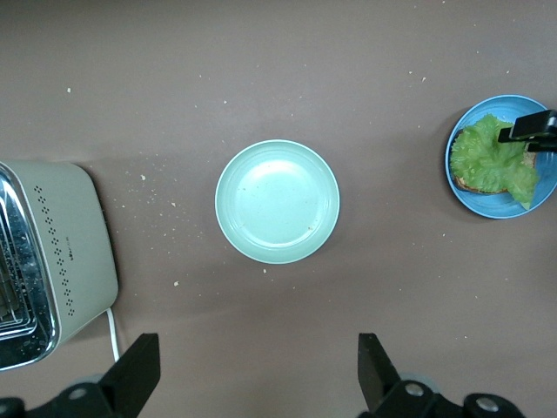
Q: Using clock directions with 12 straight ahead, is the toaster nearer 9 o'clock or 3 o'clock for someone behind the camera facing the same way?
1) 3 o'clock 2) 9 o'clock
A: 2
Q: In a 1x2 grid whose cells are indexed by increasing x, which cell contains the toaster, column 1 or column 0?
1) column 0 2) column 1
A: 1
